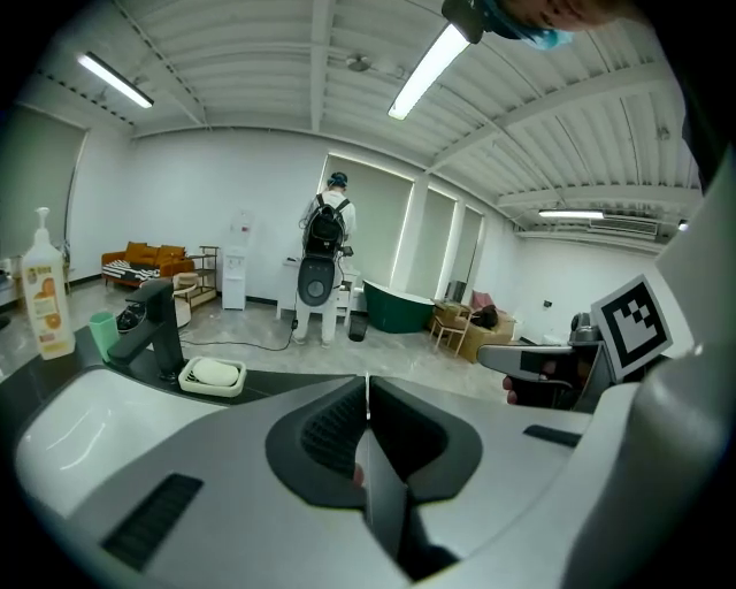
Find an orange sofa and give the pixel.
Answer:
[140, 259]

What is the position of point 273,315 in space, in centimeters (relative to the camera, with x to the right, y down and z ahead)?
(-131.2, 36.7, 230.4)

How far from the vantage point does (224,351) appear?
1316mm

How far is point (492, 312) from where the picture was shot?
2.326 metres

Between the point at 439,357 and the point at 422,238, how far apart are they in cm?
221.7

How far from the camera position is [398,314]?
8.580 feet

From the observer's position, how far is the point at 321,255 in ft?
5.081

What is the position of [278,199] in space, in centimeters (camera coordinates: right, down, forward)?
(-135.3, -142.1, 239.6)

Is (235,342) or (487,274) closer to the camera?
(235,342)

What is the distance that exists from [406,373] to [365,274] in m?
1.911

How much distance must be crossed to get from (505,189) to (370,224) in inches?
114.52

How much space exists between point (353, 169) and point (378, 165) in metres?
0.458

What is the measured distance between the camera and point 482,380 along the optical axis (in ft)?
5.770

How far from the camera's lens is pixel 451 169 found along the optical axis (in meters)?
2.713

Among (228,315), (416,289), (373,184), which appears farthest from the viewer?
(416,289)

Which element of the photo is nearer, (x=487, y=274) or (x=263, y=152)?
(x=263, y=152)

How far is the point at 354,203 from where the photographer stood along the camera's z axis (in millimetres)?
2809

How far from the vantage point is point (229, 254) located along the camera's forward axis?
6.460ft
